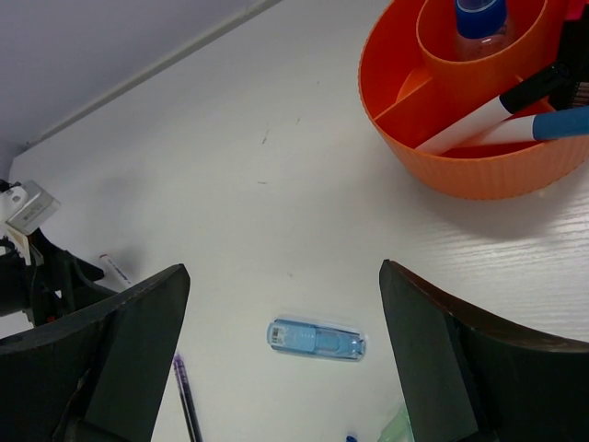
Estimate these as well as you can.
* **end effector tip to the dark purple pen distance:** 277 mm
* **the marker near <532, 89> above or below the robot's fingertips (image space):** above
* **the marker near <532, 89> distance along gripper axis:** 79 mm
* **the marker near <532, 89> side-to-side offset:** right by 119 mm
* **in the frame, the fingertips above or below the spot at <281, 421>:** above
